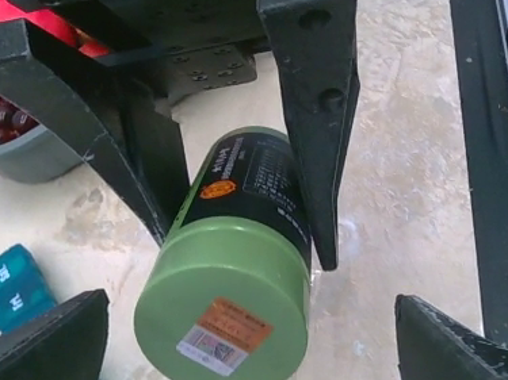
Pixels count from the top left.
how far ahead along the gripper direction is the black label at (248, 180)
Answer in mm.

approximately 49mm

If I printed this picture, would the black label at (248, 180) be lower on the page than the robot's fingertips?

no

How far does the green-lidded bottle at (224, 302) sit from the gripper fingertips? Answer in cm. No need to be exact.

approximately 1cm

